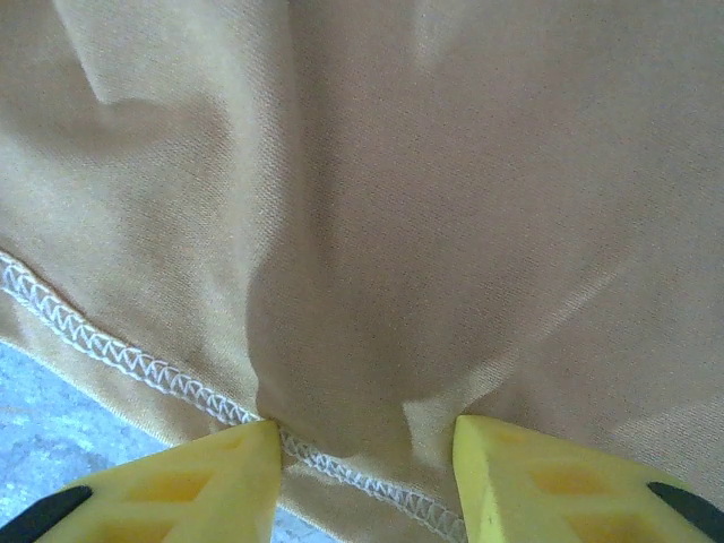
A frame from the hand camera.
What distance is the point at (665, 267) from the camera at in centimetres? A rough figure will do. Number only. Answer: 8
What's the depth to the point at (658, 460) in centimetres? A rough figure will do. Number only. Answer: 9
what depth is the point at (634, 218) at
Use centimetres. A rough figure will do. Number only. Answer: 8
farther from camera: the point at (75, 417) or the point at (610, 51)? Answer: point at (75, 417)
